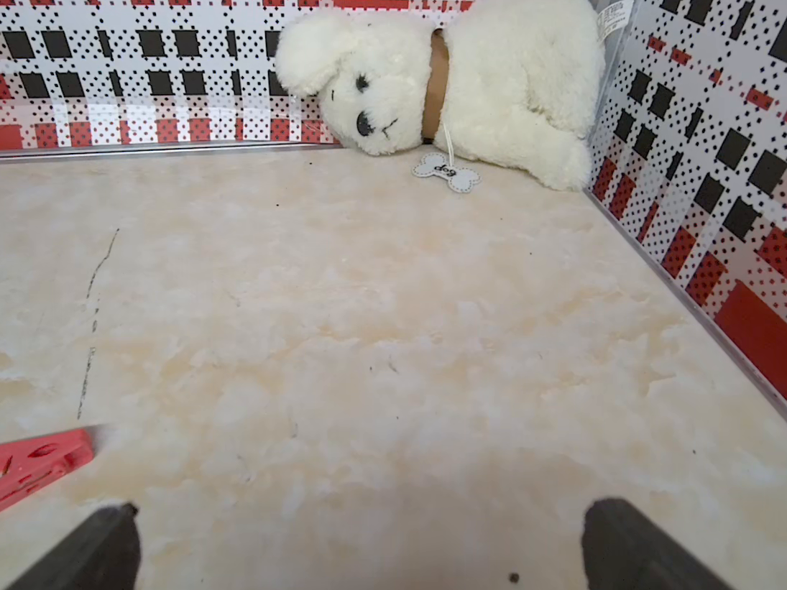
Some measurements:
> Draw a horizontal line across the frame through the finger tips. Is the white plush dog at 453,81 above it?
yes
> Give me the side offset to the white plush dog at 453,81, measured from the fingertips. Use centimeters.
7.7 cm right
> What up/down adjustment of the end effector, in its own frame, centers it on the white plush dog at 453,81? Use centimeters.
3.9 cm up
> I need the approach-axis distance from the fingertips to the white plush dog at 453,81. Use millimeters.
362 mm
